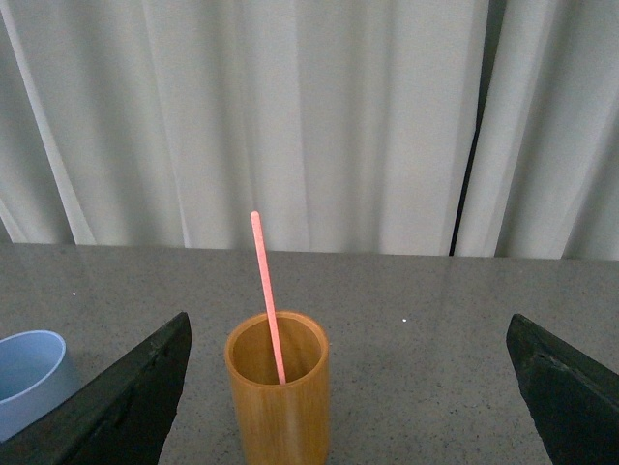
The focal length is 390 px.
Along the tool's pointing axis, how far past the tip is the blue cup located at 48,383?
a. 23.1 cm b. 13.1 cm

b

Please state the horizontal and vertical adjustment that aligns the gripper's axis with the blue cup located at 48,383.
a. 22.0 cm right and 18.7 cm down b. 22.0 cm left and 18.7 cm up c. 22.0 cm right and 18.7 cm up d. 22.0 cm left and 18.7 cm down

d

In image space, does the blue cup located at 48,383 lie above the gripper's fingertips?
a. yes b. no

b

